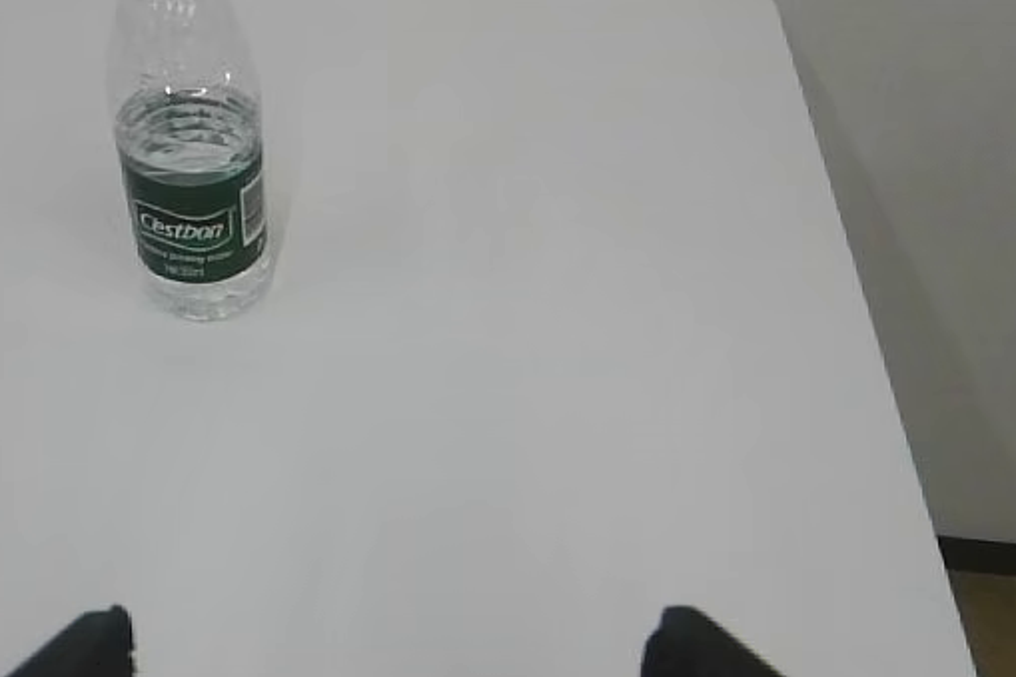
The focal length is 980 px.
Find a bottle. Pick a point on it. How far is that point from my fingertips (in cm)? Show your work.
Where the fingertips would meet: pixel (382, 642), depth ≈ 12.1 cm
Bottle: pixel (192, 162), depth ≈ 38.7 cm
Forward = object depth − fingertip depth = 38.7 − 12.1 = 26.6 cm
Right of the fingertips ≈ -7.7 cm
Down from the fingertips ≈ -13.3 cm
Total distance = √(forward² + right² + down²) = √(26.6² + (-7.7)² + (-13.3)²) = 30.7 cm
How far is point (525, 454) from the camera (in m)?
0.422
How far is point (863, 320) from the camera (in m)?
0.482
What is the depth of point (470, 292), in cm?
47.9
